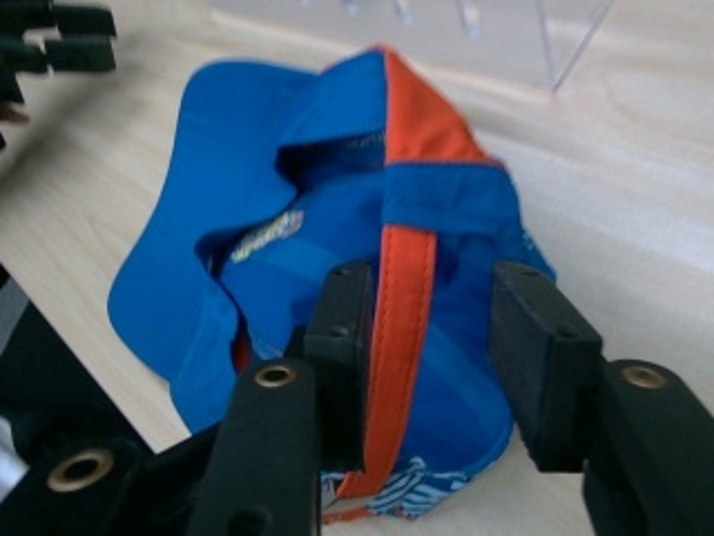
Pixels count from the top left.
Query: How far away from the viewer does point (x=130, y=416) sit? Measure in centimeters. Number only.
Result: 26.5
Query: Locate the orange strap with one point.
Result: (x=402, y=336)
